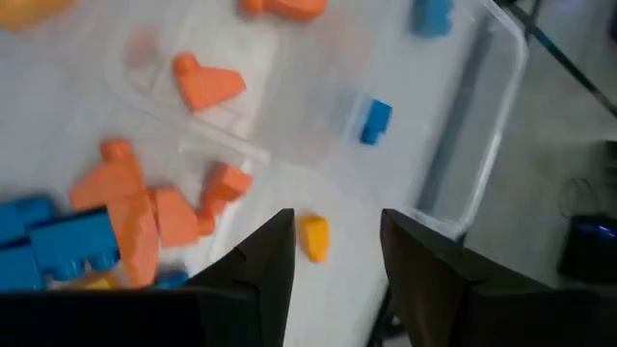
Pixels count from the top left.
1. Depth comparison between point <554, 195> and point <153, 179>: which is farther?
Point <554, 195>
2. What is the depth value of the small yellow block at <313, 236>? [centimetres]
40.9 cm
3. In this photo, does point <384, 167> lie less than 120 cm from the point the shot was taken from? Reply YES or NO.
YES
4. Roughly how much farther back than point <200, 119> is point <320, 156>? [centimetres]
7.3 cm
